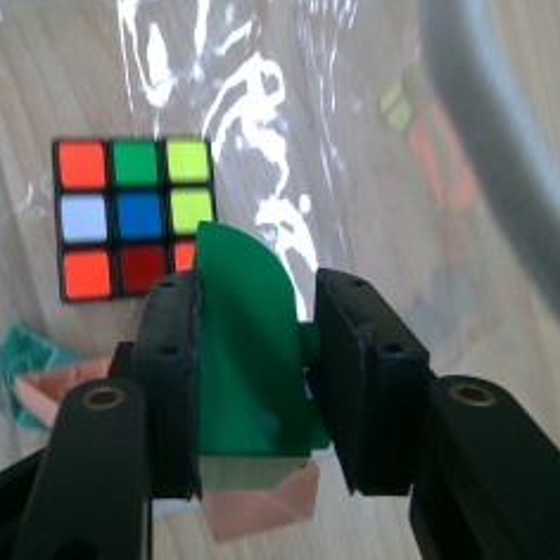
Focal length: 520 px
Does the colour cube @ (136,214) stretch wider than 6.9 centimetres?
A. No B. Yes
A.
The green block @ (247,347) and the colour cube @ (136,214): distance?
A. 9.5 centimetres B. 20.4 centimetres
A.
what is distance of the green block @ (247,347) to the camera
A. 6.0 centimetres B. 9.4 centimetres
B.
